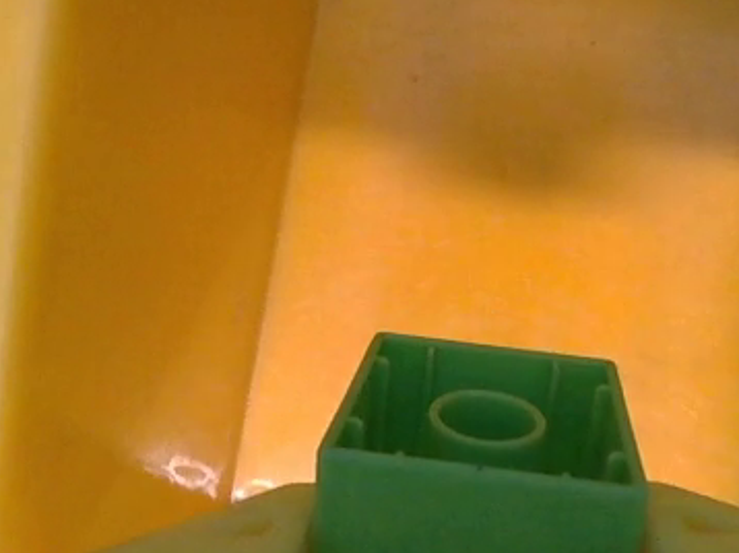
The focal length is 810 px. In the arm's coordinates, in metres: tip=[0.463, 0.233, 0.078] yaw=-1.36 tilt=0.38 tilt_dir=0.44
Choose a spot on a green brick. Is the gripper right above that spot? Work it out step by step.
Green brick: pixel (479, 494)
Spot straight below the gripper: (473, 522)
Gap right in the image ≈ 0.002 m
Gap up in the image ≈ 0.010 m
Image right, in the arm's axes = (cos(yaw), sin(yaw)) = (cos(-1.36), sin(-1.36)) = (0.209, -0.978)
Image up, in the arm's axes = (-sin(yaw), cos(yaw)) = (0.978, 0.209)
Move = gap right × image right + gap up × image up = 0.002 × (0.209, -0.978) + 0.010 × (0.978, 0.209) = (0.010, 0.000) m
Target = tip + move = (0.463, 0.233) + (0.010, 0.000) = (0.473, 0.233) m
Distance to move = √(0.010² + 0.000²) = 0.010 m
Lined up (within 0.02 m)? 0.010 < 0.02, so yes
